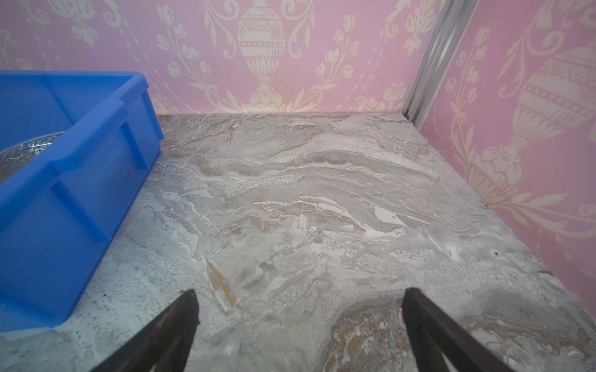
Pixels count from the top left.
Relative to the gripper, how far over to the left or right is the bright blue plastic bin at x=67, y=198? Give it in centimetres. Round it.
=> left by 17
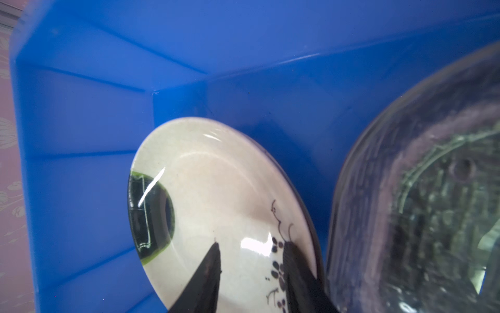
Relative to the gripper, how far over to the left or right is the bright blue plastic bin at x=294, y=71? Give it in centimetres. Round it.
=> right by 3
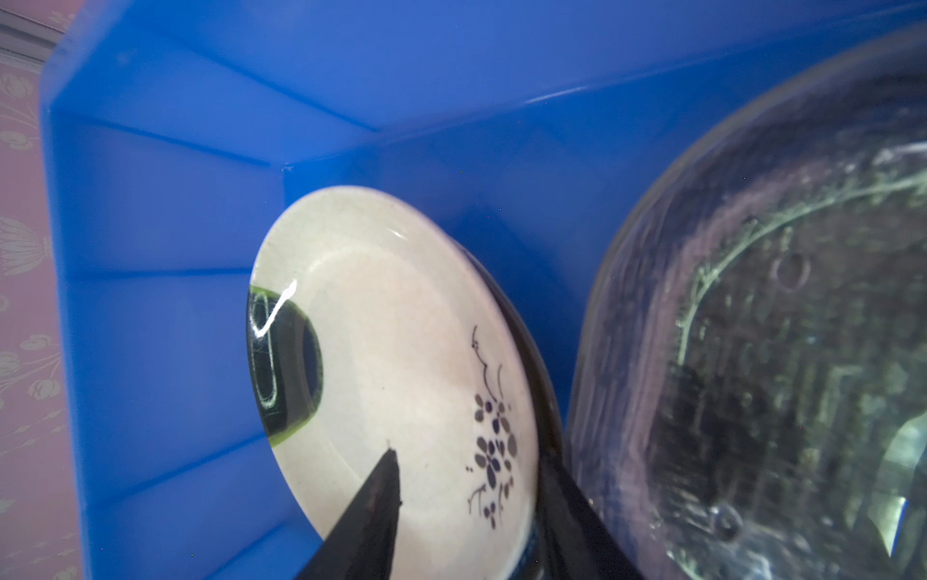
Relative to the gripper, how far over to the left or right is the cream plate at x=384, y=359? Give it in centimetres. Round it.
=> left by 3
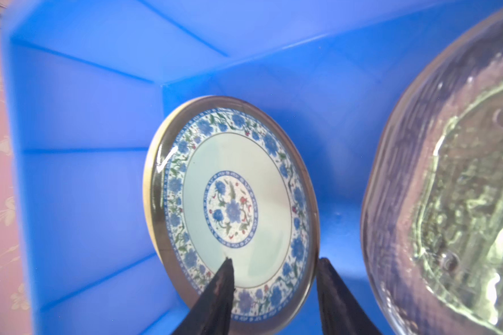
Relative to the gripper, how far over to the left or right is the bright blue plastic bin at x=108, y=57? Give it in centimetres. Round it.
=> left by 12
